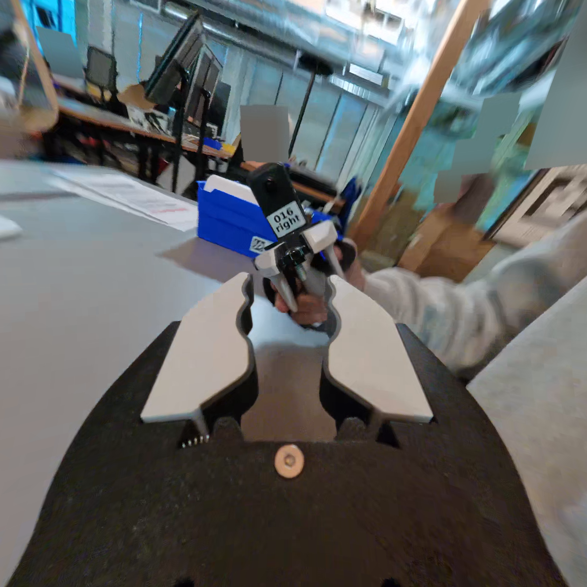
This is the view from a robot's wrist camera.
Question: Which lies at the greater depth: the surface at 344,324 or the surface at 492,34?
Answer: The surface at 492,34

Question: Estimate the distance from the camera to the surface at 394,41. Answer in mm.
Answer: 3456 millimeters

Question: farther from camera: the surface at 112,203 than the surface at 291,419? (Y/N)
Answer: Y

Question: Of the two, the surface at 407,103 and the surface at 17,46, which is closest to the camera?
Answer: The surface at 17,46

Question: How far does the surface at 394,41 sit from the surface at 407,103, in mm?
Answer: 1173 millimeters

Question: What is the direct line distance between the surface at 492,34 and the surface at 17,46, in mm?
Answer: 3500 millimeters

